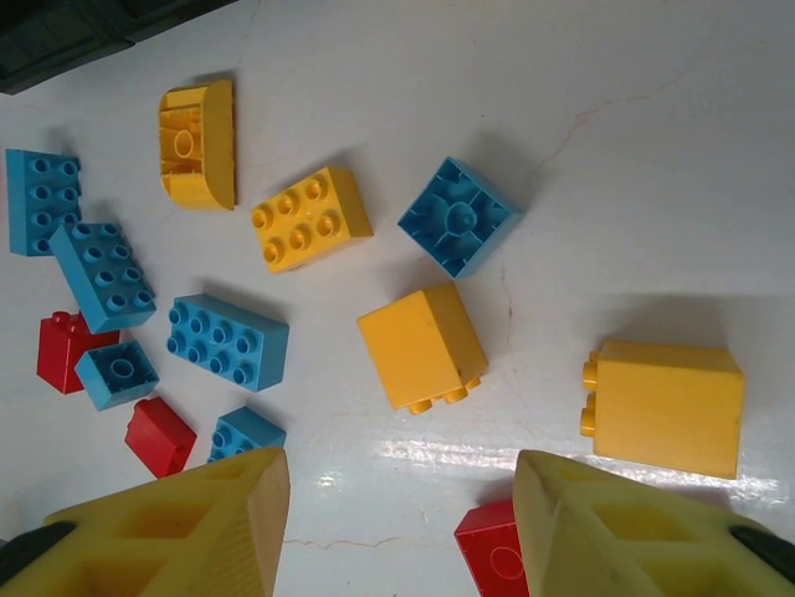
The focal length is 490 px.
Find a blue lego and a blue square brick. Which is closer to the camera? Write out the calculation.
Blue lego: at (460, 218), depth ~ 18.7 cm
Blue square brick: at (42, 179), depth ~ 29.5 cm
Depths: 18.7 < 29.5
Closer to the camera: blue lego
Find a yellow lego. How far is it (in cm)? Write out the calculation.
Position in the image: (420, 338)
Edges: (403, 298), (447, 402)
Span in pixels = sqrt((447 - 403)**2 + (402 - 298)**2) = 113 px
Physical span ~ 4.2 cm
Distance from the camera = focal length * physical span / span in pixels = 490 * 4.2 / 113 = 18.2 cm
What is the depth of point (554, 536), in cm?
7.2
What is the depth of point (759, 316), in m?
0.16
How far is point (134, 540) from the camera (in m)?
0.06
